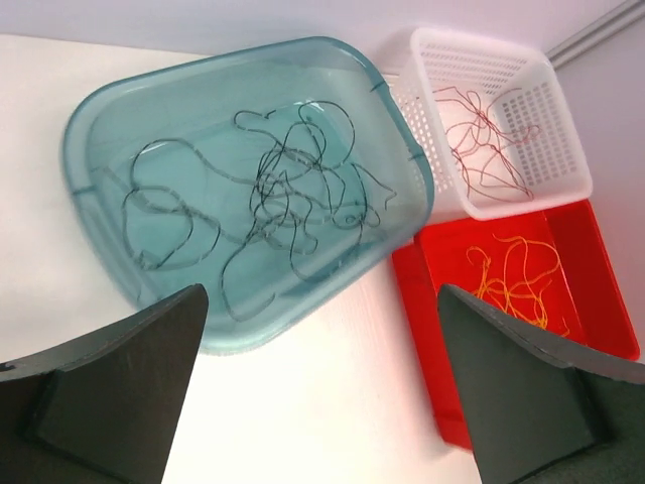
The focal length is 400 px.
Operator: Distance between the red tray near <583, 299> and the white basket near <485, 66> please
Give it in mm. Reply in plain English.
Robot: Just about 454 millimeters.
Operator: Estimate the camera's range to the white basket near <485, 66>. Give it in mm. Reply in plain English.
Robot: Estimated at 650 millimeters.
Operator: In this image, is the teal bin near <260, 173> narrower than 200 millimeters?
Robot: no
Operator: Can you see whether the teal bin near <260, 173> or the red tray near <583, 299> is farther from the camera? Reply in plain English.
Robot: The red tray lies farther out.
